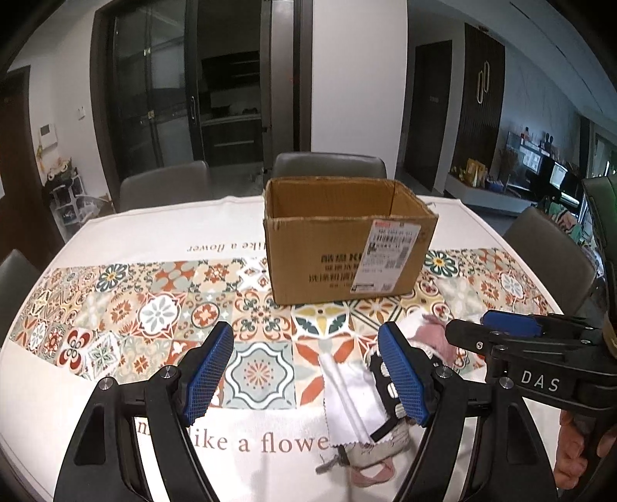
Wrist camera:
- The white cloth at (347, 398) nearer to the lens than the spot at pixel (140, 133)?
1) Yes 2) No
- 1
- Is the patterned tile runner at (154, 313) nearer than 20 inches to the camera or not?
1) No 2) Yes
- 2
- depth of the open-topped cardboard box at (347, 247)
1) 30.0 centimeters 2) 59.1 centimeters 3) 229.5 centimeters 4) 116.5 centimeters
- 1
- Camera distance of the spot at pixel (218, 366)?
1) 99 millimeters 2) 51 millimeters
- 1
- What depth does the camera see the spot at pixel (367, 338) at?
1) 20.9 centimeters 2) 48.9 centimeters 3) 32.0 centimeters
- 3
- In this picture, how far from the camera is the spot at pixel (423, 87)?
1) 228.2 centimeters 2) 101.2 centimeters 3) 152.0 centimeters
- 1
